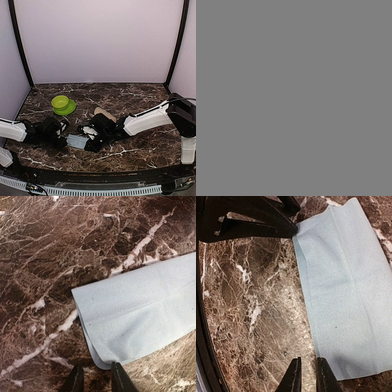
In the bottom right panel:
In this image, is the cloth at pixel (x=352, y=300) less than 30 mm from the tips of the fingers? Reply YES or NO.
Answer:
NO
